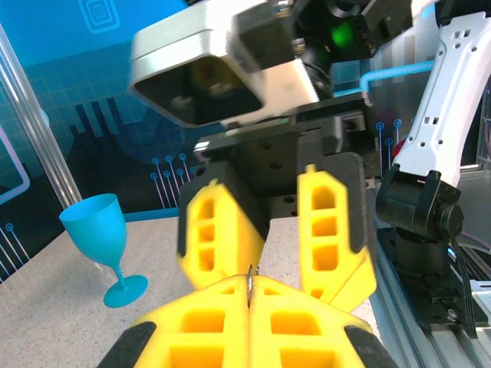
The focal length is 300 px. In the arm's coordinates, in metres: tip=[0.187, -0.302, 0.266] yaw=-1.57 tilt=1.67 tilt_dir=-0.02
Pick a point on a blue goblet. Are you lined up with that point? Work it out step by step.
Blue goblet: pixel (94, 224)
Going straight down, the gripper lands: below the image
Offset right in the image ≈ -0.243 m
Offset up in the image ≈ 0.288 m
Image right, in the arm's axes = (cos(yaw), sin(yaw)) = (cos(-1.57), sin(-1.57)) = (0.001, -1.000)
Image up, in the arm's axes = (-sin(yaw), cos(yaw)) = (1.000, 0.001)
Move = offset right * image right + offset up * image up = -0.243 * (0.001, -1.000) + 0.288 * (1.000, 0.001) = (0.288, 0.243) m
Target = tip + move = (0.187, -0.302) + (0.288, 0.243) = (0.475, -0.059) m
Distance to move = sqrt(0.288^2 + 0.243^2) = 0.377 m
Lined up (within 0.02 m)? 0.377 >= 0.02, so no
